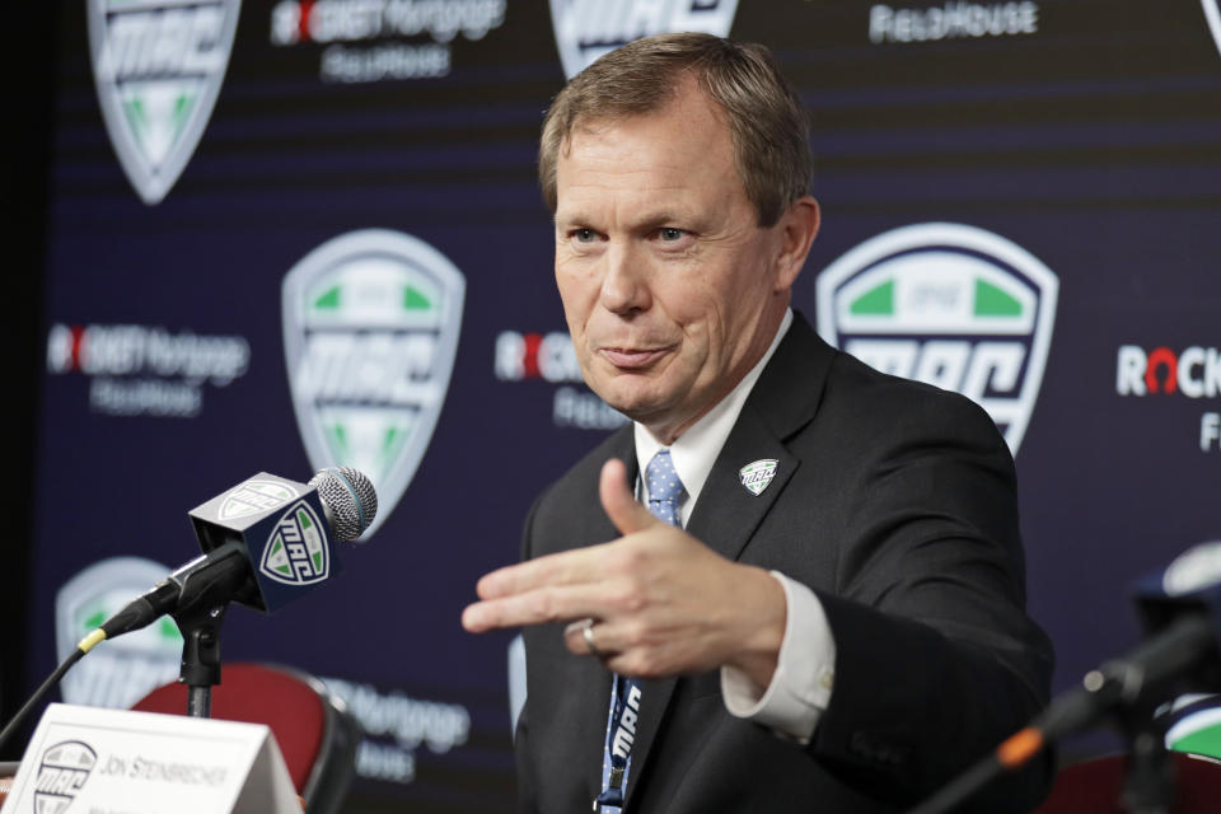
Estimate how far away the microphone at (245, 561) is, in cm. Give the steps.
Opposite edges: (77, 646), (372, 482)
Actual size across the view ≈ 20.2 cm
Size in pixels = sqrt((372 - 77)^2 + (646 - 482)^2) = 338 px
Focal length ≈ 7240 px
Depth = focal length * actual size / size in pixels = 7240 * 20.2 / 338 = 432.7 cm
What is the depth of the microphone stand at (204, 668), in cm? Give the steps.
Opposite edges: (205, 610), (197, 717)
Actual size across the view ≈ 6.4 cm
Size in pixels = sqrt((205 - 197)^2 + (717 - 610)^2) = 107 px
Depth = focal length * actual size / size in pixels = 7240 * 6.4 / 107 = 433.0 cm
